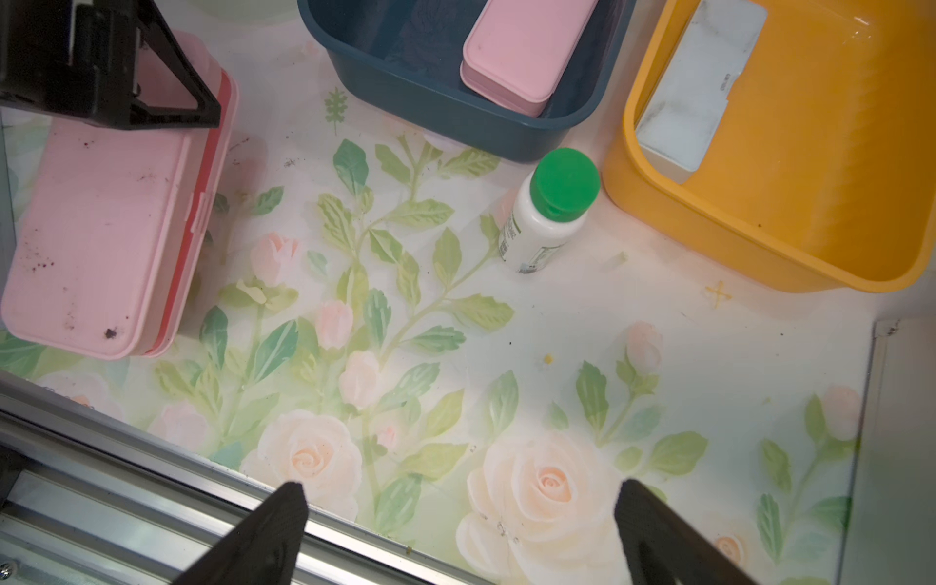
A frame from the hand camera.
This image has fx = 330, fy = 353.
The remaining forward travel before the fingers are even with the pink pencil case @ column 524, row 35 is 30.6 cm.
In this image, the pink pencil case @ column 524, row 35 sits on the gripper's right.
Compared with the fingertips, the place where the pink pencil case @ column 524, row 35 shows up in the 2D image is higher.
